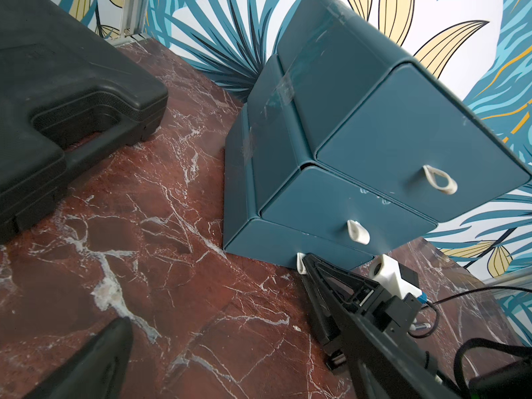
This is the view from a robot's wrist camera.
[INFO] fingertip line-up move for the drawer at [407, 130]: 10.7 centimeters to the right, 6.0 centimeters up.
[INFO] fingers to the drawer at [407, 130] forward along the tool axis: 8.0 centimeters.
